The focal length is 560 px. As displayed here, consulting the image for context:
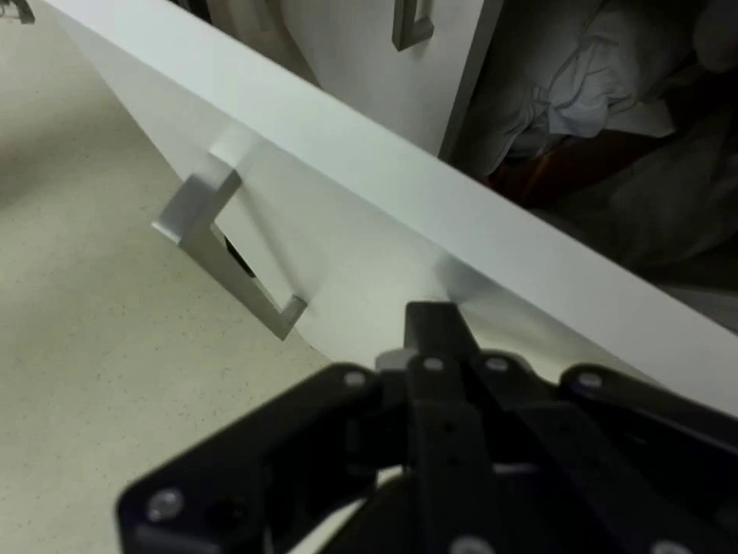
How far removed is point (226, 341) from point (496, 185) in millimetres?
512

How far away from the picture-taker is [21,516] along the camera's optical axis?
2.861 ft

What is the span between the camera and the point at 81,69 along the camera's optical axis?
3.537 feet

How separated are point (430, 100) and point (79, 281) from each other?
2.411 ft

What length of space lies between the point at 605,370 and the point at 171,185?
100.8 cm

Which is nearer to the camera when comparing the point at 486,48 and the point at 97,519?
the point at 486,48

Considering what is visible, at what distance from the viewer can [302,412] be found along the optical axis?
107 millimetres

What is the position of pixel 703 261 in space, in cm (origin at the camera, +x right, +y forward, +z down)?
(48.2, 85.8, -2.2)

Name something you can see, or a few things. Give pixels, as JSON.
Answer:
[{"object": "silver bar handle", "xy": [239, 277]}]

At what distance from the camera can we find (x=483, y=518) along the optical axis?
7.5 centimetres

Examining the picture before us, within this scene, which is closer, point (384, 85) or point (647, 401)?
point (647, 401)

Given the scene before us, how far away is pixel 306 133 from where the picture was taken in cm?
14.3

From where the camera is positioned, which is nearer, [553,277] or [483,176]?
[553,277]

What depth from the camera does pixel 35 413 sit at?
0.913 metres

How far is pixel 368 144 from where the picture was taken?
0.471 feet

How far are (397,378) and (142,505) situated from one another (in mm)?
64

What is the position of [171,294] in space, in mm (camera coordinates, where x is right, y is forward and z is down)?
(-350, 973, 30)

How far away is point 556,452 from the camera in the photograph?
0.094 metres
